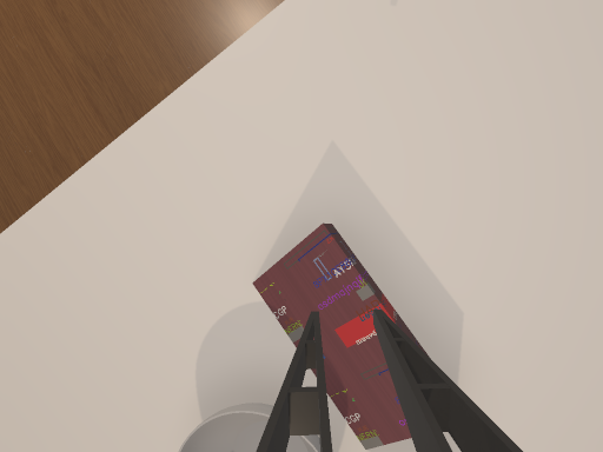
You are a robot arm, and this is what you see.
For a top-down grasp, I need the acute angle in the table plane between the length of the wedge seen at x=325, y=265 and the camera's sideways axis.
54 deg
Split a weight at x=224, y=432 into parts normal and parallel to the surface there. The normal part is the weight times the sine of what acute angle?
48 deg
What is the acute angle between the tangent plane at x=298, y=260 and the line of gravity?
62 deg
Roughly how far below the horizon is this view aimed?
77 deg
